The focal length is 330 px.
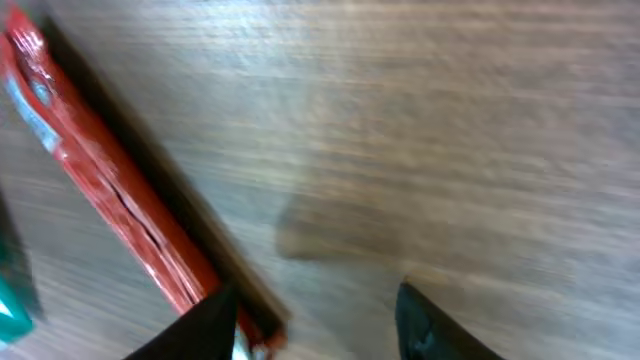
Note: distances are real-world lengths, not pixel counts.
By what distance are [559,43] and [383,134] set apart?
0.040 metres

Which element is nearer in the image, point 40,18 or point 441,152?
point 441,152

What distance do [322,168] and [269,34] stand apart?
38 mm

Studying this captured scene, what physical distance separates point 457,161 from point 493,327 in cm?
5.0

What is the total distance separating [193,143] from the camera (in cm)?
10.5

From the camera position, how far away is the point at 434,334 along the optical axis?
0.065 metres

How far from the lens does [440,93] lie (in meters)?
0.076

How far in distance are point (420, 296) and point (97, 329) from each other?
0.173 m

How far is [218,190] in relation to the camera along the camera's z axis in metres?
0.108

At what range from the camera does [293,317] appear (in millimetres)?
116

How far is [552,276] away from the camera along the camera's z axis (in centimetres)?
8.0

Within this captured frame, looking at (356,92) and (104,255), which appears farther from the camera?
(104,255)

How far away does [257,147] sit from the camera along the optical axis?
0.097 metres

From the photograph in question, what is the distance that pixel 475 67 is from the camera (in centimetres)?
7.1

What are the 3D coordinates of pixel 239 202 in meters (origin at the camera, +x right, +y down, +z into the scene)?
(-0.025, 0.008, 0.106)

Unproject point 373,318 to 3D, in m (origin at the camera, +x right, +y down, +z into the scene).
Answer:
(0.018, 0.045, 0.104)

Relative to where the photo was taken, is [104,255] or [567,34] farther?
[104,255]

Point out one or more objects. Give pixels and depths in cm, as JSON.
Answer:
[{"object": "bar", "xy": [110, 200], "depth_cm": 10.8}]
